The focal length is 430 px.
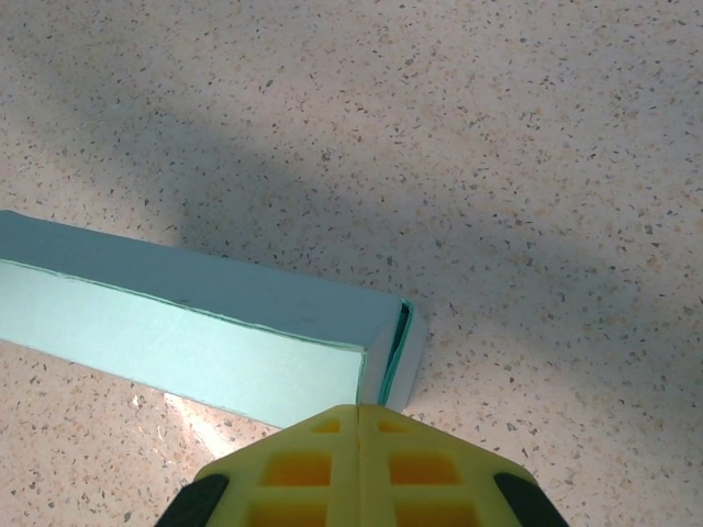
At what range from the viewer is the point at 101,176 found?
275 mm

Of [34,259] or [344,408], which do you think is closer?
[344,408]

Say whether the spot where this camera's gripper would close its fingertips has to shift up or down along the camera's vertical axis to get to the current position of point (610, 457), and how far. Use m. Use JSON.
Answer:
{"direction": "down", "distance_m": 0.048}

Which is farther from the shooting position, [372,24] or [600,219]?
[372,24]

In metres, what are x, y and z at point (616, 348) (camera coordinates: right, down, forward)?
(0.120, 0.037, 0.194)

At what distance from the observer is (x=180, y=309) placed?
118 millimetres

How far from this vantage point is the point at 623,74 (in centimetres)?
22.0

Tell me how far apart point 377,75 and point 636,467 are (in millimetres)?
235

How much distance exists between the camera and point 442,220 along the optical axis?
223 mm

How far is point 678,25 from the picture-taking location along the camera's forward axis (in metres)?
0.22

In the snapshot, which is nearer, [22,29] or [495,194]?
[495,194]

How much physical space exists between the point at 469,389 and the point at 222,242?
155 millimetres

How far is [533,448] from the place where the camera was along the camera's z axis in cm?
19.2

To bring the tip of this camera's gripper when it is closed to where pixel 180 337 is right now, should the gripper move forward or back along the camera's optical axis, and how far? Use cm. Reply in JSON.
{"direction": "forward", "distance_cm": 2.8}

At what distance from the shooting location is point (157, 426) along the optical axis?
23.0 centimetres

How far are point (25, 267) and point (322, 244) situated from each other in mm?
133

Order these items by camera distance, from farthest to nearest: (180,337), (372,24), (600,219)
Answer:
(372,24)
(600,219)
(180,337)

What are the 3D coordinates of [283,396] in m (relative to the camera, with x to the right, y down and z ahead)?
(-0.018, 0.034, 0.114)

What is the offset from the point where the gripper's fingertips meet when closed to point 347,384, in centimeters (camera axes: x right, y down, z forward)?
(-0.3, -0.5, 1.4)

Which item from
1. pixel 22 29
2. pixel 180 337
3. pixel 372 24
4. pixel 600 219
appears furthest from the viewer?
pixel 22 29

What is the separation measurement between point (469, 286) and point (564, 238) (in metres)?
0.05

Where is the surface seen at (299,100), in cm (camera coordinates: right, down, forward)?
(-3.2, -10.0, 25.6)

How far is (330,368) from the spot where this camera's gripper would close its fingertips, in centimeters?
1.9

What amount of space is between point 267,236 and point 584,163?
170 millimetres

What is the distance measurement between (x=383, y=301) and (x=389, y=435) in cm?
5.4

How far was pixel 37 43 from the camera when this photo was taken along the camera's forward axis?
313mm

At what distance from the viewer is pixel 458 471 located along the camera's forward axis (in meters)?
0.07
